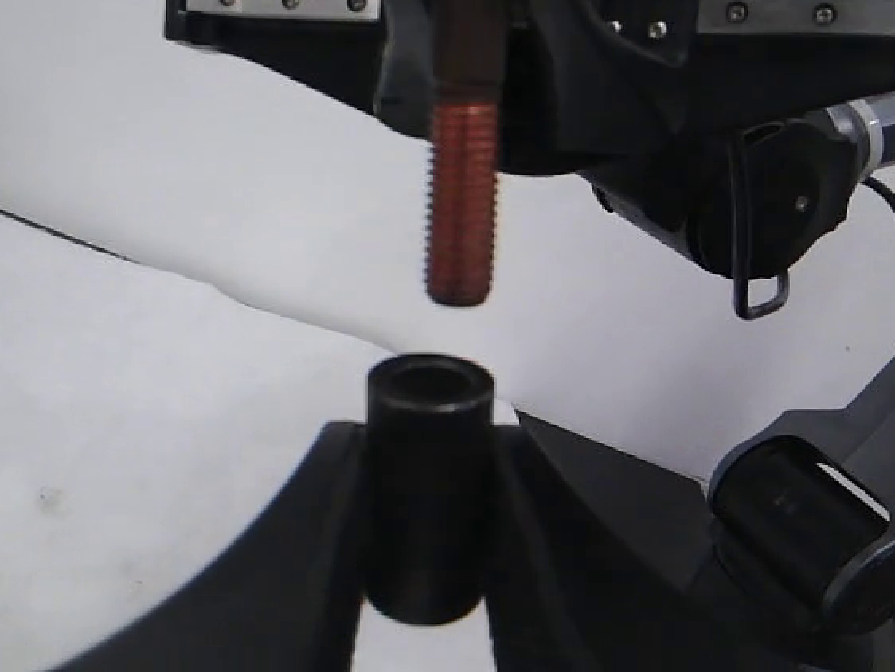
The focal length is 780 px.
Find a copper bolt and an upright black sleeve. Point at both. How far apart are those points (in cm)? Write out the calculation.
Copper bolt: at (459, 212), depth ~ 10.2 cm
Upright black sleeve: at (427, 505), depth ~ 10.1 cm
Difference in the image plane ~ 3.8 cm
Depth difference = 10.2 - 10.1 = 0.1 cm
Straight-line distance = sqrt(difference in the image plane**2 + depth difference**2) = sqrt(3.8**2 + 0.1**2) = 3.8 cm
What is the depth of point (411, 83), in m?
0.136
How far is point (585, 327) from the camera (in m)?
0.706
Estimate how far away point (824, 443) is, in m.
0.413
